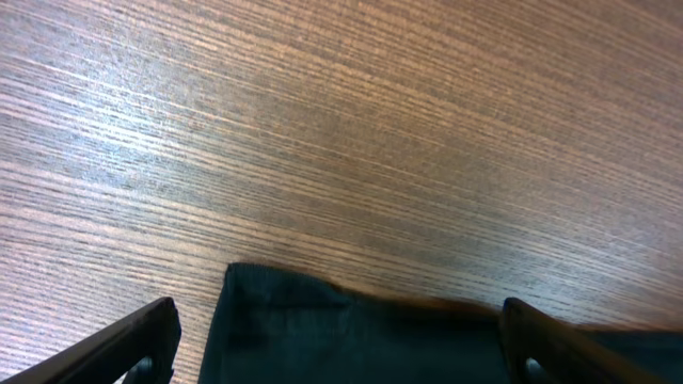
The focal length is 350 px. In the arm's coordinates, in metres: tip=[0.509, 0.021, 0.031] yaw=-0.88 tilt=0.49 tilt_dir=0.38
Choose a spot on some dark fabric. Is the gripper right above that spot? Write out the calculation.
Dark fabric: at (300, 332)
Going straight down, the gripper lands at: (322, 278)
Gap right in the image ≈ -0.008 m
Gap up in the image ≈ -0.021 m
Image right, in the arm's axes = (cos(yaw), sin(yaw)) = (cos(-0.88), sin(-0.88)) = (0.637, -0.771)
Image up, in the arm's axes = (-sin(yaw), cos(yaw)) = (0.771, 0.637)
Move = gap right × image right + gap up × image up = -0.008 × (0.637, -0.771) + (-0.021) × (0.771, 0.637) = (-0.021, -0.007) m
Goal = tip + move = (0.509, 0.021) + (-0.021, -0.007) = (0.488, 0.014) m
Length of the move = √((-0.021)² + (-0.007)²) = 0.022 m
Lined up (within 0.02 m)? 0.022 ≥ 0.02, so no
